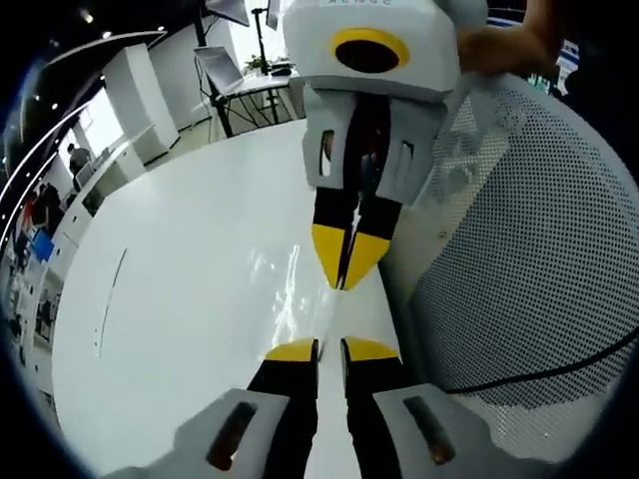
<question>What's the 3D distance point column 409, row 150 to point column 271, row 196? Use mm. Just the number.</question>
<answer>330</answer>
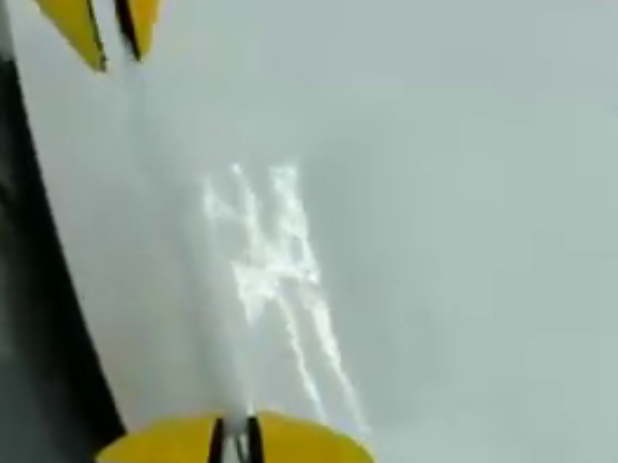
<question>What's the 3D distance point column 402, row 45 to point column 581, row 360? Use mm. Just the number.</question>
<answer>295</answer>
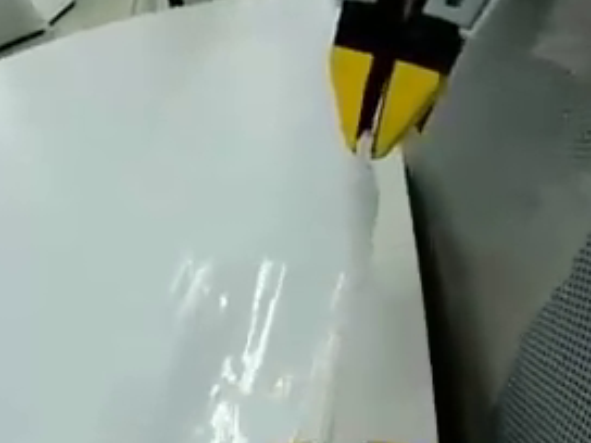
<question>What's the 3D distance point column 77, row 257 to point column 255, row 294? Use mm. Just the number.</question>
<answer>170</answer>
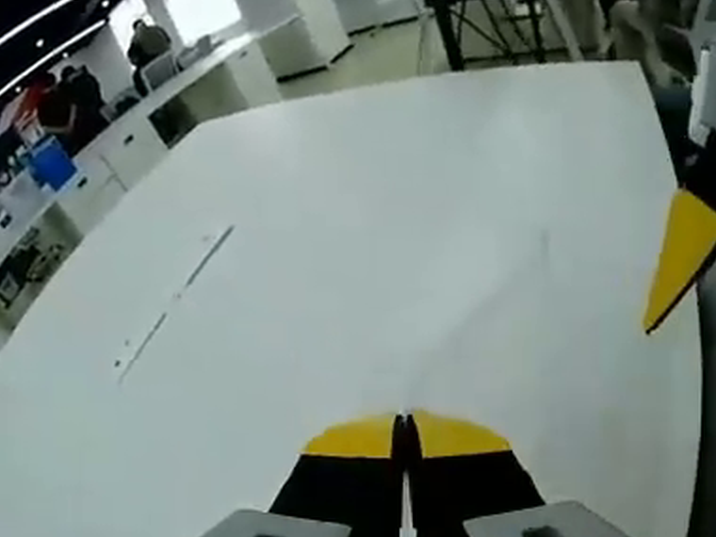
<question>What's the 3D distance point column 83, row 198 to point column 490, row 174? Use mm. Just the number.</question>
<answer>2353</answer>
